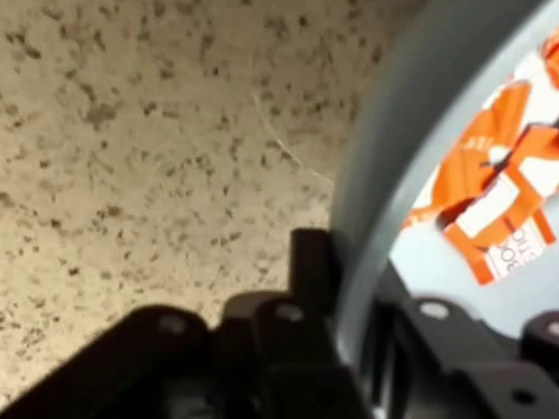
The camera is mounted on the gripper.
<question>what depth is pixel (173, 190) at
Report lengths in centimeters. Round it.</question>
<answer>24 centimeters</answer>
<question>Is pixel (123, 13) nearer to the camera than pixel (450, 45), or the other way round?</question>
<answer>Pixel (450, 45)</answer>
<question>What's the z-distance of pixel (33, 205) from the camera? Report lengths in centimeters. Round it.</question>
<answer>23 centimeters</answer>
